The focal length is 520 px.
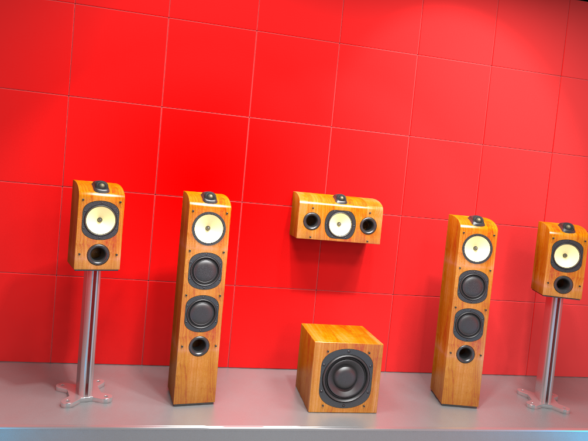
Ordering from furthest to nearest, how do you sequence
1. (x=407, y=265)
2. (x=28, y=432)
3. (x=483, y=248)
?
(x=407, y=265), (x=483, y=248), (x=28, y=432)

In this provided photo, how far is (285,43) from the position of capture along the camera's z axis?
3048 millimetres

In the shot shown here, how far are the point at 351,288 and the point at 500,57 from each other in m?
1.75

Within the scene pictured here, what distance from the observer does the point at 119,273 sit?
9.74 ft

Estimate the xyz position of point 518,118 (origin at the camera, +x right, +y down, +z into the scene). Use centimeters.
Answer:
(145, -66, 335)

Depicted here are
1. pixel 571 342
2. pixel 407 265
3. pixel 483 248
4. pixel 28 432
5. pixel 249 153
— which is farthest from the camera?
pixel 571 342

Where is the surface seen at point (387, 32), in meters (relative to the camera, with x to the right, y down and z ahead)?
(0.57, -1.14, 3.15)

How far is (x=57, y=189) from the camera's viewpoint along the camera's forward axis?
2.88 metres

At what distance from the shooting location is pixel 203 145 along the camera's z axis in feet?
9.85

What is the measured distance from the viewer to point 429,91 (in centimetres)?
323

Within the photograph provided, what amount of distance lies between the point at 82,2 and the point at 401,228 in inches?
88.5

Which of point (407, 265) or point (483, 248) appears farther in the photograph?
point (407, 265)

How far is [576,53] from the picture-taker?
134 inches

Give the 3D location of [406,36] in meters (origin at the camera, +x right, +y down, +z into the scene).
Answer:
(0.69, -1.13, 3.18)

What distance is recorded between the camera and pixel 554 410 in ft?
9.55

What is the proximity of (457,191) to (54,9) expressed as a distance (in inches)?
102

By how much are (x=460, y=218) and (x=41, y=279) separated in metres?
2.35

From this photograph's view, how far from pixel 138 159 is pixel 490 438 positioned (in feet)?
7.78

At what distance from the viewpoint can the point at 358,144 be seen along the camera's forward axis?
3.17 meters

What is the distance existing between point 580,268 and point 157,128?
8.14 ft

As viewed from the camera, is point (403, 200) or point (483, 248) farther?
point (403, 200)

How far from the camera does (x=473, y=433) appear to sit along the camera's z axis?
256cm
